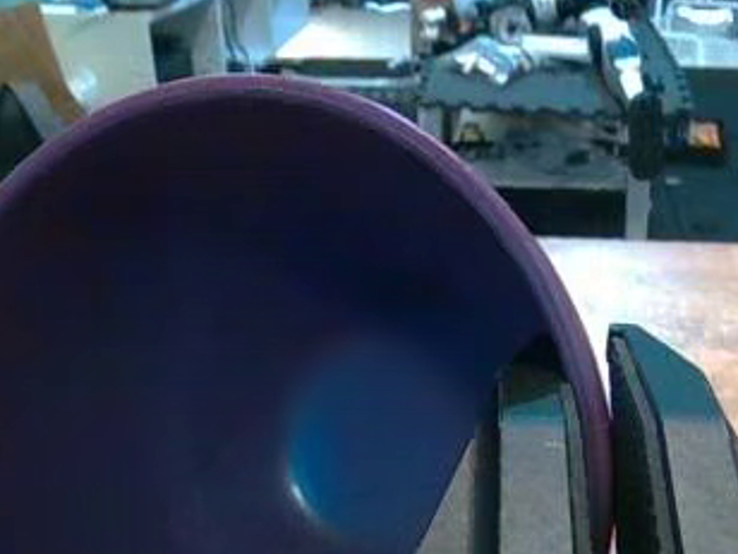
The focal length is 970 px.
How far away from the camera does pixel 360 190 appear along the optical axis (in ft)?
0.359

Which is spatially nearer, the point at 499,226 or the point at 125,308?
the point at 499,226

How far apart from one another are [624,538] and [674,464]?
0.011 meters

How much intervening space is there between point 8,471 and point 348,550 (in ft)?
0.145

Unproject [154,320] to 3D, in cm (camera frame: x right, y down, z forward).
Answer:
(-2.6, 0.5, 12.3)

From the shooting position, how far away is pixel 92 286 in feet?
0.375

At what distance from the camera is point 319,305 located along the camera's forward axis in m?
0.129

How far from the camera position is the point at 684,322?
47.5 cm

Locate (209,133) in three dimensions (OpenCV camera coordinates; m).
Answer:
(-0.016, -0.015, 0.103)

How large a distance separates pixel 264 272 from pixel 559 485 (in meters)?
0.061

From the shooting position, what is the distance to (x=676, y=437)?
74 mm

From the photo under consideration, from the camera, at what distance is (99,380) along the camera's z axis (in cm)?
12.2

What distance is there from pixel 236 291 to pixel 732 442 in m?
0.068

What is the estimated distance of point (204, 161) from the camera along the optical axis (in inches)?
4.20

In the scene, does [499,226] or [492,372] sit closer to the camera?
[499,226]

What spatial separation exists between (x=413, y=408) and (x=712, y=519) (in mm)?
67

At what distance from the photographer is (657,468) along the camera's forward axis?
7.3cm

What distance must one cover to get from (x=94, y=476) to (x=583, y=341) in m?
0.067

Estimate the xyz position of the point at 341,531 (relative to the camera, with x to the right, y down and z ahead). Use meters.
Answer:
(-0.003, 0.034, 0.134)

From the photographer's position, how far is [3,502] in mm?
115

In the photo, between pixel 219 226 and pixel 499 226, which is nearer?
pixel 499 226
